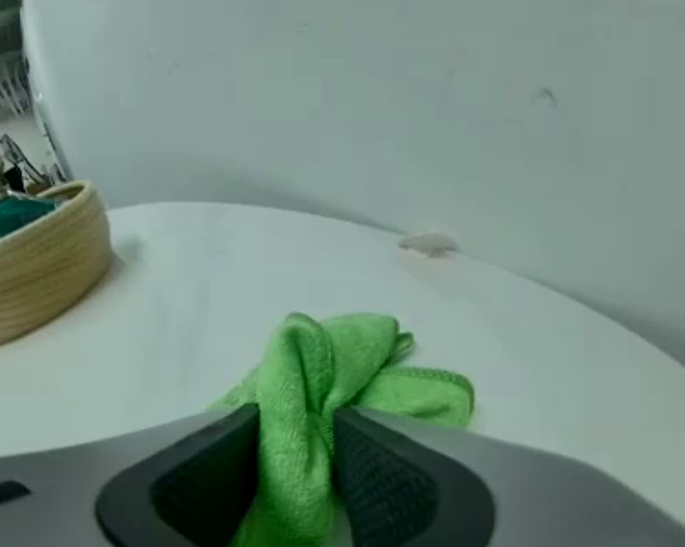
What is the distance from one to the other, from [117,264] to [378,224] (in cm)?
26.7

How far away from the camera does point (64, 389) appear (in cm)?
11.6

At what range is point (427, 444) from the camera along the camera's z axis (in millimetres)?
72

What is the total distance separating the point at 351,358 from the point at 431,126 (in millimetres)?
164

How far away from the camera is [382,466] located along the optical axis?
0.071 meters

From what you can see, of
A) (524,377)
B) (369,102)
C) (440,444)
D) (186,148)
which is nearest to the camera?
(440,444)

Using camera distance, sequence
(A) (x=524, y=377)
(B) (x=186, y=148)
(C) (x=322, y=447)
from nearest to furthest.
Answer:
(C) (x=322, y=447) → (A) (x=524, y=377) → (B) (x=186, y=148)

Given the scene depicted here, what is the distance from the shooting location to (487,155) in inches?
6.64

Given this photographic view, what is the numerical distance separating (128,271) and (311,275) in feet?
0.594

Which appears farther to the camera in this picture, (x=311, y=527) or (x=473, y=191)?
(x=473, y=191)

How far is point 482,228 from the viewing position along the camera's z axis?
19.8 cm

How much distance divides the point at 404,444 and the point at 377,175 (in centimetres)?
20.2

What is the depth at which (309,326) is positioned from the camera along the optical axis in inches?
4.68

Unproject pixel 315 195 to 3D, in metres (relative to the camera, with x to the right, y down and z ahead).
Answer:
(-0.027, -0.081, 0.277)

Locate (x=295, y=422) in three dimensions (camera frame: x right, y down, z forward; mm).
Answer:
(-17, 57, 95)

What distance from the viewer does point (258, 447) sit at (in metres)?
0.091

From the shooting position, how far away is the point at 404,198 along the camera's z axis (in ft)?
0.734

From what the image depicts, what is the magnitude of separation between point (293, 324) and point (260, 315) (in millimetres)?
64

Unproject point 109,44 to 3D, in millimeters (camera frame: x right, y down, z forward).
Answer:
(-458, -486, 337)

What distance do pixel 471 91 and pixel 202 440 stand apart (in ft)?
0.731

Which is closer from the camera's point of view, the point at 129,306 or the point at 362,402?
the point at 362,402

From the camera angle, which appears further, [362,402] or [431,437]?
[362,402]

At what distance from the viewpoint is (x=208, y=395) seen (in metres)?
0.128
